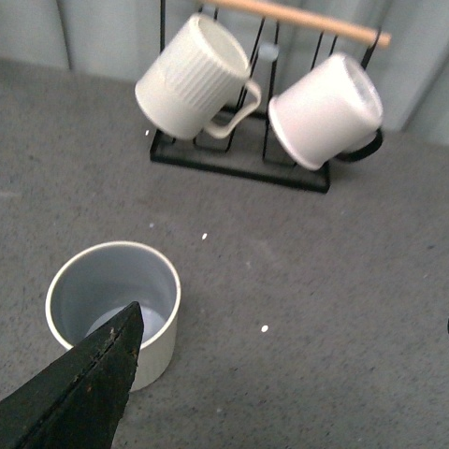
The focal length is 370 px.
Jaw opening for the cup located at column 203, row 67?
105 mm

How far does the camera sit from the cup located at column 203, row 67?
335 mm

